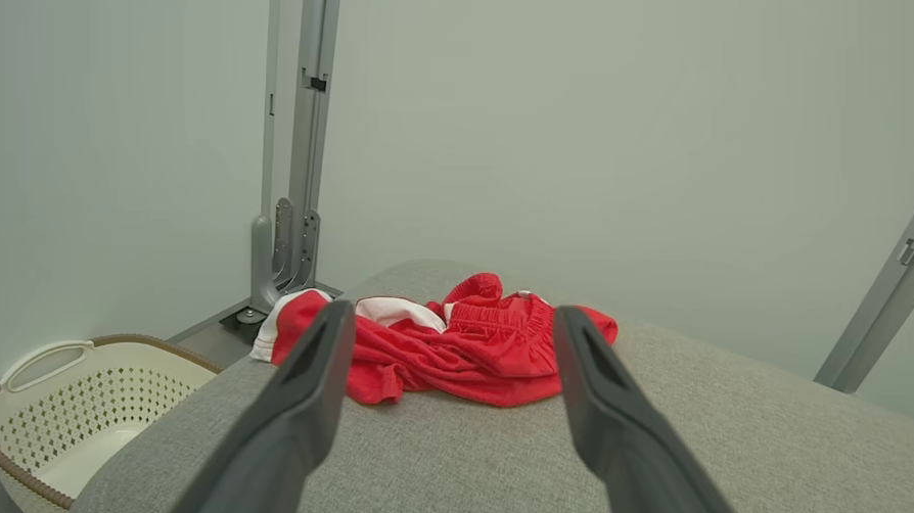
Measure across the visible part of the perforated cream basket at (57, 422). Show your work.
Actual size ~ 19.8 cm
Edge pixels: (1, 480), (143, 336)
Size in pixels = sqrt((143 - 1)**2 + (480 - 336)**2) = 202 px
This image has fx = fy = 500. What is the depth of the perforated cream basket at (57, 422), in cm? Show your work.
Depth = focal length * actual size / size in pixels = 500 * 19.8 / 202 = 49.0 cm
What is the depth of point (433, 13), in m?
0.666
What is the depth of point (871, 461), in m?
0.365
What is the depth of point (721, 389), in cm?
41.5
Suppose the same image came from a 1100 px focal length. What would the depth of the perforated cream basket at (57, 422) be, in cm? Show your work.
Depth = focal length * actual size / size in pixels = 1100 * 19.8 / 202 = 107.8 cm
